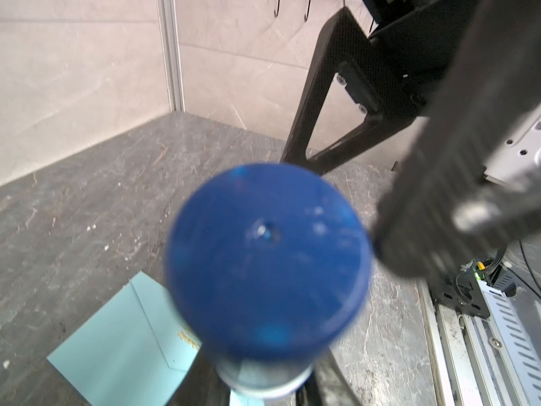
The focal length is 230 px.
Has the spot at (288, 32) got more than 1000 mm of space between it and the camera?
No.

Depth of the envelope at (123, 337) from the viewer? Reply in plain English.
I'd say 249 mm.

Check if the spot at (97, 139) is closer to camera than the spot at (347, 365).
No.

Please estimate how far the envelope at (123, 337) lies from the spot at (48, 32). Reply in plain English.
Roughly 539 mm.

Which one is more distant from the lens: the spot at (48, 32) or the spot at (136, 353)? Reply in plain English.
The more distant is the spot at (48, 32).

